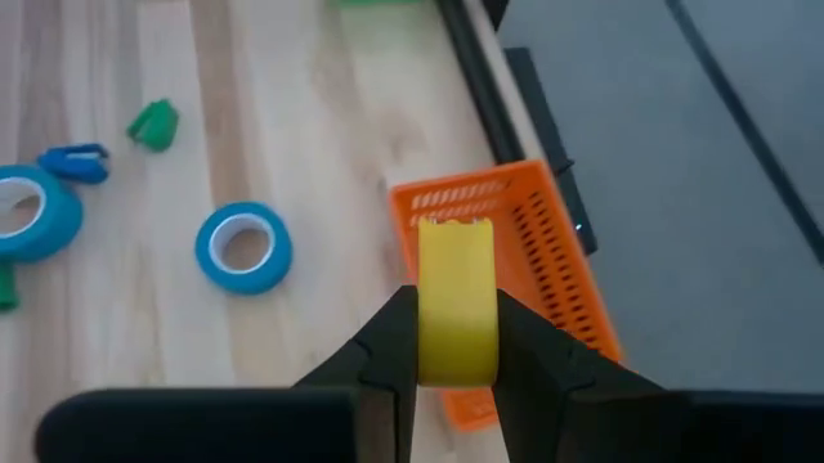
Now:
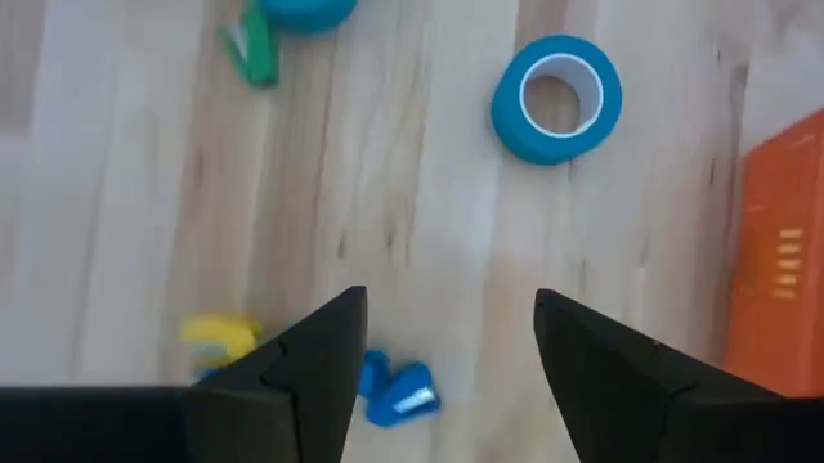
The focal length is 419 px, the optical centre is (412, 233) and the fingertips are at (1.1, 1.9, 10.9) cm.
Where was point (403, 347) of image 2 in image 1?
out of view
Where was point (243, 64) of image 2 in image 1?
out of view
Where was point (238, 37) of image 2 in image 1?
out of view
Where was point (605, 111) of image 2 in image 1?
[279, 242]
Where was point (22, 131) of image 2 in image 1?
out of view
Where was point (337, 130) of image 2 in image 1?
[80, 324]
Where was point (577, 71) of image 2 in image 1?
[250, 222]
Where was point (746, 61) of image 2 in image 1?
[382, 175]
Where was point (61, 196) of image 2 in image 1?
out of view
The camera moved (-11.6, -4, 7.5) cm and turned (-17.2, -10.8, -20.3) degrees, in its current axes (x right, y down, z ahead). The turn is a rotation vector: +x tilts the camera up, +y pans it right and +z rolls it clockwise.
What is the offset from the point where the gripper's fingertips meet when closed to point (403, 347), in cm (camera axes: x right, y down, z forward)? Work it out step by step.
Match in image 1: out of view, so can't triangulate
Depth by eye ≈ 23.0 cm
Right of the camera = (x - centre x) * depth / focal length = (403 - 412) * 23.0 / 419 = -0.5 cm
Down from the camera = (y - centre y) * depth / focal length = (347 - 233) * 23.0 / 419 = 6.3 cm
From the fingertips = (right, down, depth) - fingertips = (-0.5, 6.3, 23.0) - (1.1, 1.9, 10.9) = (-1.6, 4.4, 12.1) cm
Would closing now pinch that exact spot? no
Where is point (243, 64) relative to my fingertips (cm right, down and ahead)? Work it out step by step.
Match in image 1: out of view, so can't triangulate
Depth by eye ≈ 21.7 cm
Right of the camera = (x - centre x) * depth / focal length = (243 - 412) * 21.7 / 419 = -8.8 cm
Down from the camera = (y - centre y) * depth / focal length = (64 - 233) * 21.7 / 419 = -8.8 cm
From the fingertips = (right, down, depth) - fingertips = (-8.8, -8.8, 21.7) - (1.1, 1.9, 10.9) = (-9.9, -10.7, 10.8) cm
Would closing now pinch that exact spot? no
